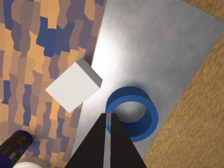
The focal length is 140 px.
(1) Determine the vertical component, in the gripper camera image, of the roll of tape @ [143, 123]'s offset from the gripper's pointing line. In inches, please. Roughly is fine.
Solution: Down 3 inches.
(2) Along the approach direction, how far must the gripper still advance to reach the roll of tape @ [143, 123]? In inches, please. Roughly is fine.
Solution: 4 inches.
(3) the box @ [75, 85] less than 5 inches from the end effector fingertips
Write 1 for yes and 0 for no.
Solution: 1
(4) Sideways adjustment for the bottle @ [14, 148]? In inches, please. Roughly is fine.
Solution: Left 8 inches.
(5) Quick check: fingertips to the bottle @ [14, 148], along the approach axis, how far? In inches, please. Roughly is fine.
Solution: 3 inches.
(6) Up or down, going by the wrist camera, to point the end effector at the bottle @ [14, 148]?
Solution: Down.
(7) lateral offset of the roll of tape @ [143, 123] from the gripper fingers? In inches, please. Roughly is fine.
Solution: Right 3 inches.
